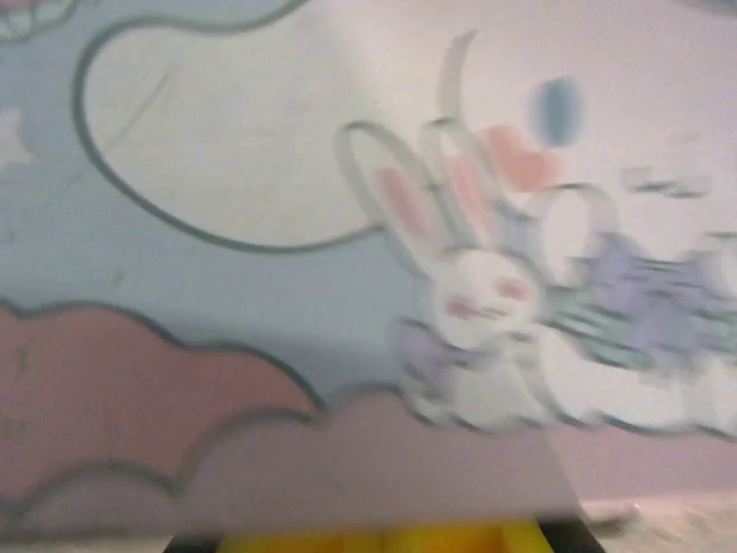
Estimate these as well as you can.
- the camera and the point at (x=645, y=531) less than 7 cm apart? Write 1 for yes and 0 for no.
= 0
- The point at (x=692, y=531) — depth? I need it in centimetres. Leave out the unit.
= 15.0
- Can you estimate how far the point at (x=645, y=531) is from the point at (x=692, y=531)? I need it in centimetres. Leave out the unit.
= 2.0
